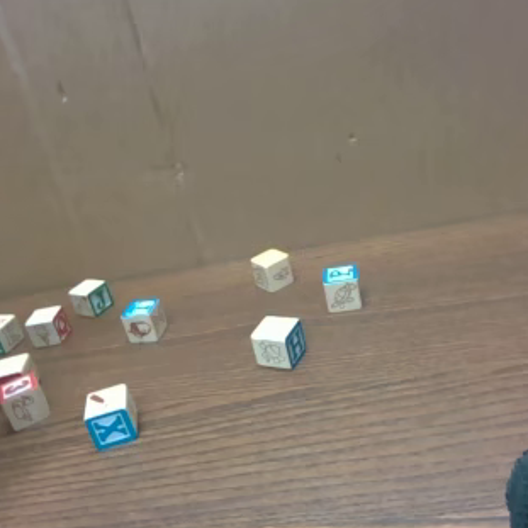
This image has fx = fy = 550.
how far away is the blue-mark cube at <109, 403> from the camera in this shot
=> 0.398 metres
I'm curious how wide the blue-mark cube at <109, 403> is.
=> 0.037 metres
